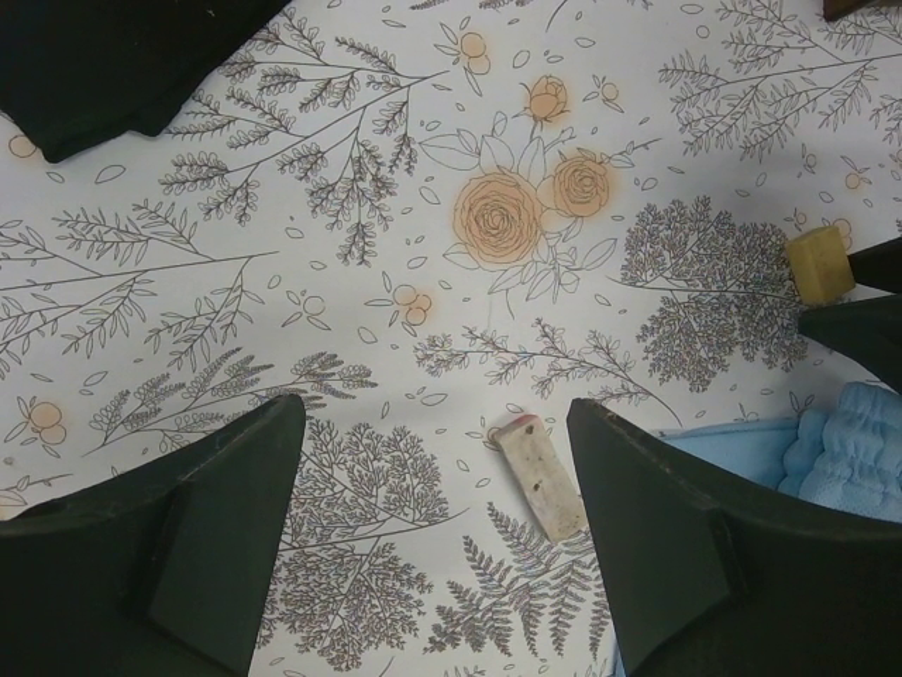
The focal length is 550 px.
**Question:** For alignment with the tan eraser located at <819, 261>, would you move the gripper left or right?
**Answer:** Right

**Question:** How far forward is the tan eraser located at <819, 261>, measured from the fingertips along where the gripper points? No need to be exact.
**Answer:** Around 11 cm

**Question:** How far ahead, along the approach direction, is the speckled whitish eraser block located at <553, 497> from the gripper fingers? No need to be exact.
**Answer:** Around 2 cm

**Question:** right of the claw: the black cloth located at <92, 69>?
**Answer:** No

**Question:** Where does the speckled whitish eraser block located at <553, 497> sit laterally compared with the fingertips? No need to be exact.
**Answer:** 5 cm to the right

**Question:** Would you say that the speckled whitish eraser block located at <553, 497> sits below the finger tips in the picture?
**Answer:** Yes

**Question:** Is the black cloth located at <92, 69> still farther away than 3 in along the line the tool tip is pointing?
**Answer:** Yes

